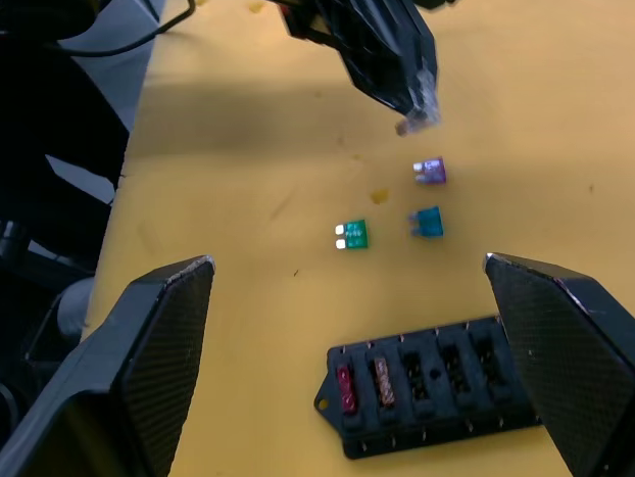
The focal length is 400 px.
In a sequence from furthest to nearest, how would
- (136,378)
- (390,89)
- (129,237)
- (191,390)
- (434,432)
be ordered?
1. (129,237)
2. (434,432)
3. (390,89)
4. (191,390)
5. (136,378)

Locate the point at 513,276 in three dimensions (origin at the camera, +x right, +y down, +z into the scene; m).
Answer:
(0.045, 0.009, 0.093)

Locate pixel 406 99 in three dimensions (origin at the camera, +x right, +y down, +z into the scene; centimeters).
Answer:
(2.9, -4.6, 13.2)

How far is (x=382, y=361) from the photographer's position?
0.569 feet

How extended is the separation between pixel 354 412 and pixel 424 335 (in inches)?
1.82

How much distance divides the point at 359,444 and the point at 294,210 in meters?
0.14

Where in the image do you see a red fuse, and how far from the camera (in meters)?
[345, 383], 0.170 meters

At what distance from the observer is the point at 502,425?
17.0cm

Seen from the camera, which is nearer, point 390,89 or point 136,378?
point 136,378

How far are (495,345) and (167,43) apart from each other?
1.210 feet

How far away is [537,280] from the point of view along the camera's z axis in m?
0.08

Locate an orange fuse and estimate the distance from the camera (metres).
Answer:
(382, 379), 0.170 metres

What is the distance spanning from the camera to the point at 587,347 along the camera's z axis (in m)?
0.07

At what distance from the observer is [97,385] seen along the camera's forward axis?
0.06 meters

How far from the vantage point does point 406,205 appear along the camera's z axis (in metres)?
0.25

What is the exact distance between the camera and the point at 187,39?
364 mm

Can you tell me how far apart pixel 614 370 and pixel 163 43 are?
0.41m

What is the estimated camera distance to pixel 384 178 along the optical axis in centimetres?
25.9

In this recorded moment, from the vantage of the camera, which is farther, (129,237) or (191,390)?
(129,237)
